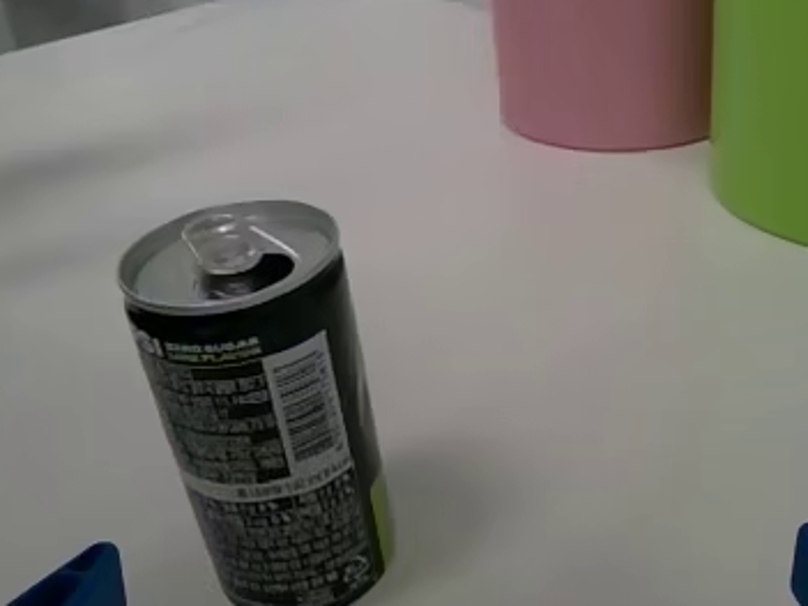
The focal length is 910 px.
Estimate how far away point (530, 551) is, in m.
0.26
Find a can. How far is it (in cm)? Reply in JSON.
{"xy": [249, 351], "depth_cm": 19.6}
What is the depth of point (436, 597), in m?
0.25
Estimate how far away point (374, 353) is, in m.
0.35
